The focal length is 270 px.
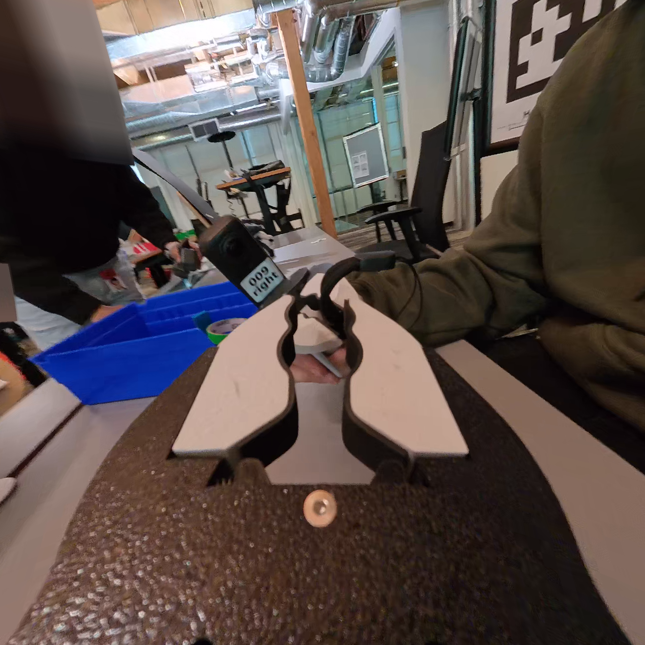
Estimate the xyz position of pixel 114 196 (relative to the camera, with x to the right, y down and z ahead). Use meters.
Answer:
(-0.578, -0.350, 0.750)

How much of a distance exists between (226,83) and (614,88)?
5981 millimetres

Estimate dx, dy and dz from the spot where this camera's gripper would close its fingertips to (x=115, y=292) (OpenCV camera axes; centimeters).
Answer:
(-60.6, -7.8, 64.7)

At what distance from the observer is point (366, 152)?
5.924ft

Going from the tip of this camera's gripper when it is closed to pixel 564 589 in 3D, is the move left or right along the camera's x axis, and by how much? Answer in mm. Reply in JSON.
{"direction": "right", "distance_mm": 39}

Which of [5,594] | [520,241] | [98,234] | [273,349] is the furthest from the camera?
[98,234]

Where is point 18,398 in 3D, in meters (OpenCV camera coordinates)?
(-0.357, 0.089, 0.318)

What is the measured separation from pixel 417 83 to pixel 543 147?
13.720ft

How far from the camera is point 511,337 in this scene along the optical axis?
0.39m

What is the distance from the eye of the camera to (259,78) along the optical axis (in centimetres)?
444.9

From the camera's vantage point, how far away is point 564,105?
26.4 cm

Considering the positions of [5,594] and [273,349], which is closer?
[273,349]

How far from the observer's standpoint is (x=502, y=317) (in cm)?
37.2

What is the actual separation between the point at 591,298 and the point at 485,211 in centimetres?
377.4

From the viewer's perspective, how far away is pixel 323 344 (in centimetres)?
15.8

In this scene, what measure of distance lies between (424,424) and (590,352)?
0.29 metres

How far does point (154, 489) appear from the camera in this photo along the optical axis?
0.181 ft

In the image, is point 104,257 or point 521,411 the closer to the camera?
point 521,411

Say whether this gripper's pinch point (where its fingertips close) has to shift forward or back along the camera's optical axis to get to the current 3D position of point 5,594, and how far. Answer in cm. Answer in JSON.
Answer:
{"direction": "forward", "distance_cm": 6.7}

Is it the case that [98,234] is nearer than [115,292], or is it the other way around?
[98,234]

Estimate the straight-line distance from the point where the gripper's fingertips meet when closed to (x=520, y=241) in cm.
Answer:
31.5

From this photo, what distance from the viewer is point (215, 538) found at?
0.148 ft

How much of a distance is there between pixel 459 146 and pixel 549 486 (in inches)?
46.55

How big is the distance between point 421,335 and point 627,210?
0.21 metres

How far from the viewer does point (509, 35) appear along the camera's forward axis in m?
0.52

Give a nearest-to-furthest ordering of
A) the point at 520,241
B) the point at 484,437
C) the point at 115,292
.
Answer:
the point at 484,437, the point at 520,241, the point at 115,292

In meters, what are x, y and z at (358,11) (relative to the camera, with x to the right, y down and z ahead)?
(0.373, -3.188, 2.772)
